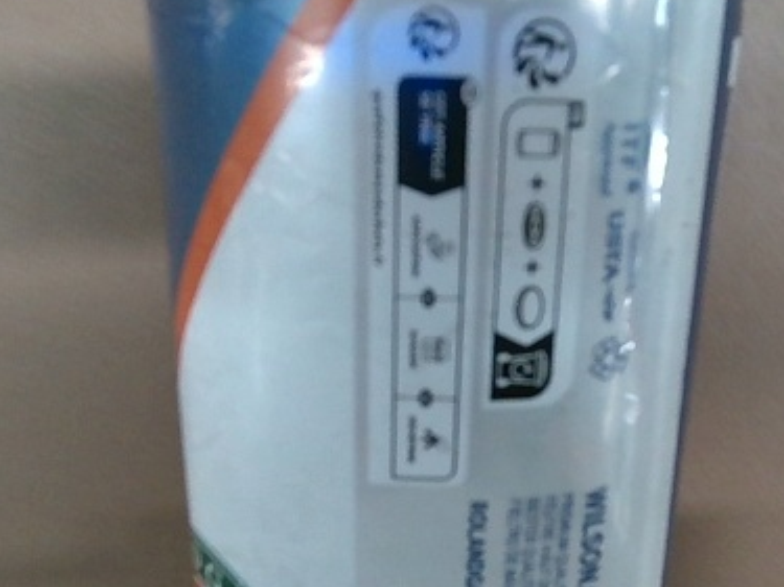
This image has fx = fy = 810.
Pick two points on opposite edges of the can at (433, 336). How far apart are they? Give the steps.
Actual size ≈ 5.7 cm
Edges: (176, 336), (688, 336)
Apparent size = 688 - 176 = 512 px
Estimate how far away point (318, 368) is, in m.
0.08
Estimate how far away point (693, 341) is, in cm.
10.1
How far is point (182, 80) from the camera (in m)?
0.08
